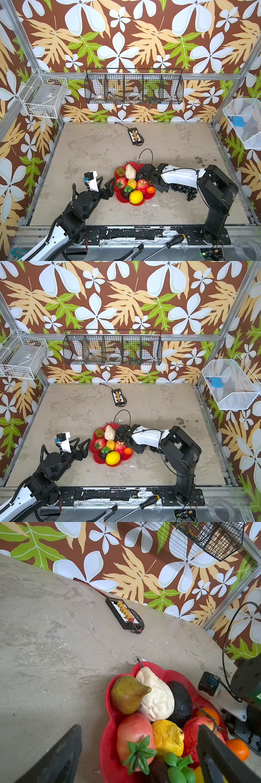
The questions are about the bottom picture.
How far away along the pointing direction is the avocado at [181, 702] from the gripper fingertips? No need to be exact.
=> 14 centimeters.
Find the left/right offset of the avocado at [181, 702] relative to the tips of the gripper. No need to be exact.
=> 8 centimeters right.
